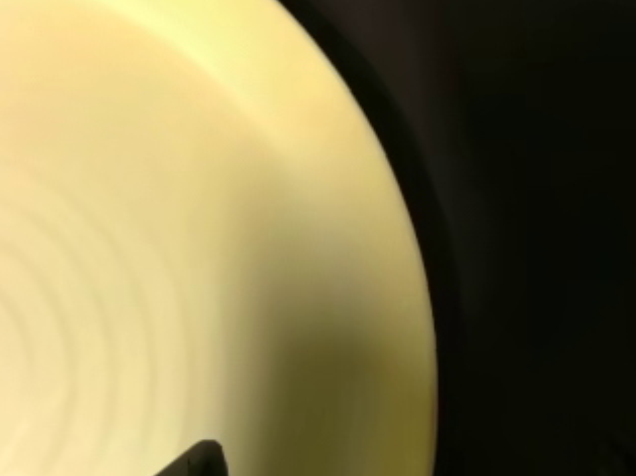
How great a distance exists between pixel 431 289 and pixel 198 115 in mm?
57

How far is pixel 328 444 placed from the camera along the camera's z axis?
12.2 cm

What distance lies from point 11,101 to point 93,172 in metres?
0.020

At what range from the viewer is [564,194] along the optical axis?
0.446 feet

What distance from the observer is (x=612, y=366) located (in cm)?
13.0

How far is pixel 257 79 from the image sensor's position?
12.9cm

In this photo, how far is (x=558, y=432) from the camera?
0.420 feet

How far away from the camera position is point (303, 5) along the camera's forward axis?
0.460ft

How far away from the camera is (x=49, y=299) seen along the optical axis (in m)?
0.127

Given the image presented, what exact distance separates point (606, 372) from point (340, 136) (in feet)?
0.241

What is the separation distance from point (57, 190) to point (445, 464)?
91 millimetres

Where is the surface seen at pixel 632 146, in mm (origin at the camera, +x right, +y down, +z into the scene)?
(70, -20, 139)

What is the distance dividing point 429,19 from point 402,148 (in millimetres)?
30

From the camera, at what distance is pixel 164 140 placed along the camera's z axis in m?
0.131

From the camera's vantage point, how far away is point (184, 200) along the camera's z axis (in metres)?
0.130

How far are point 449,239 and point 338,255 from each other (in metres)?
0.024

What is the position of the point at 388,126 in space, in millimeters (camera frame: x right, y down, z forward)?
(15, -23, 137)

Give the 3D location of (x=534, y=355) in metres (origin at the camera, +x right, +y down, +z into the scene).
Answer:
(0.045, 0.024, 0.130)
